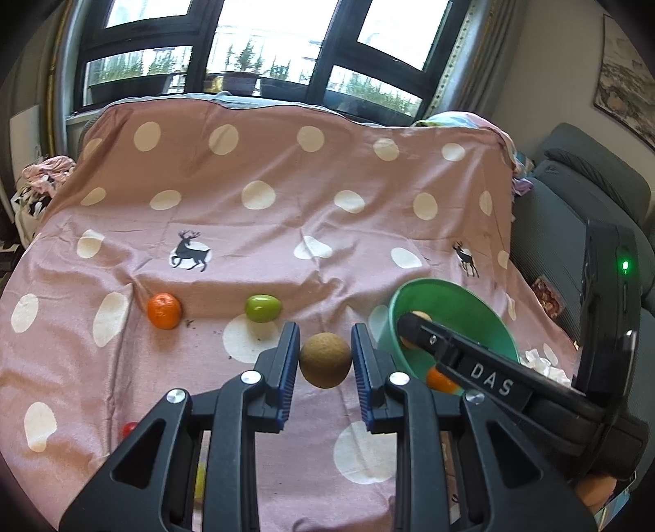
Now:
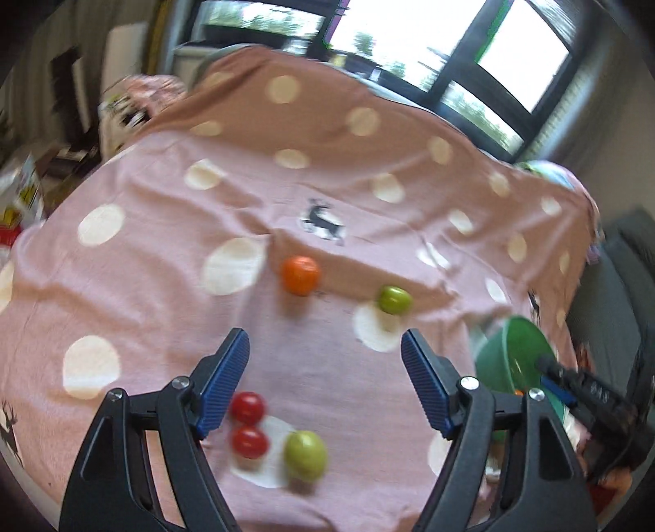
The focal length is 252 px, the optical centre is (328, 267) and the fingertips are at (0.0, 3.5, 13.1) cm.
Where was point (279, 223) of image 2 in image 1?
[143, 268]
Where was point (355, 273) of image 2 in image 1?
[217, 293]
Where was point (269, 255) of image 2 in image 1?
[134, 301]
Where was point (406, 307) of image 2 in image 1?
[278, 311]
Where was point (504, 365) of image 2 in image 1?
[395, 345]
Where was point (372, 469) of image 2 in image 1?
[267, 483]
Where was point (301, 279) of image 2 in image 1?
[162, 315]
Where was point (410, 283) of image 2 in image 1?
[277, 285]
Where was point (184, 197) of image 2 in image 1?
[75, 270]
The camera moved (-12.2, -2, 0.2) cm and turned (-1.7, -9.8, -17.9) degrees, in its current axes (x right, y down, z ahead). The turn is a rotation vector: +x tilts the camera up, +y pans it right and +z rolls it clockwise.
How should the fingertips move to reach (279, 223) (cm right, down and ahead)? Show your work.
Match in image 1: (143, 268)
Lens distortion: too large to triangulate
Depth by eye: about 29.8 cm
Right of the camera: about -5.9 cm
Down from the camera: about -5.4 cm
Offset = (right, down, depth) - fingertips = (-5.9, -5.4, 29.8) - (0.0, 3.5, 13.1) = (-5.9, -8.9, 16.7) cm
Would closing now pinch that exact spot? no
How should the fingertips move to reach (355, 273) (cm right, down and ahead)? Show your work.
Match in image 1: (217, 293)
Lens distortion: too large to triangulate
Depth by eye: about 30.1 cm
Right of the camera = (x - centre x) * depth / focal length = (355 - 328) * 30.1 / 252 = 3.2 cm
Down from the camera = (y - centre y) * depth / focal length = (273 - 267) * 30.1 / 252 = 0.7 cm
Offset = (right, down, depth) - fingertips = (3.2, 0.7, 30.1) - (0.0, 3.5, 13.1) = (3.2, -2.8, 17.0) cm
Would closing now pinch that exact spot? no
